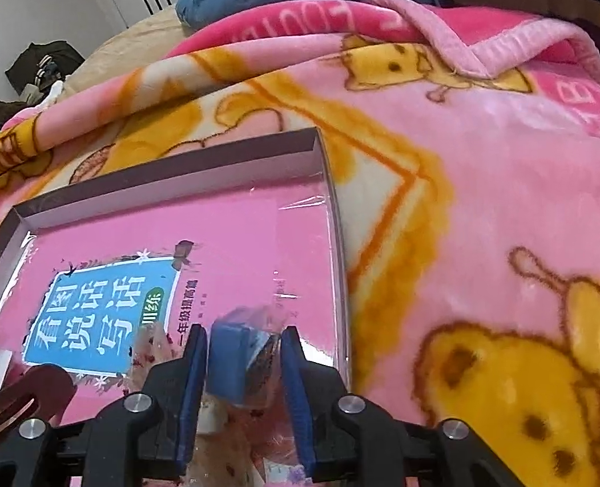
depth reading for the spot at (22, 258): 10 inches.
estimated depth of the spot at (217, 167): 10 inches.
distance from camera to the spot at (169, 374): 3 inches.
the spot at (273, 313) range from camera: 7 inches.
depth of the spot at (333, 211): 7 inches.
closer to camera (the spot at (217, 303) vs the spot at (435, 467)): The spot at (435, 467).
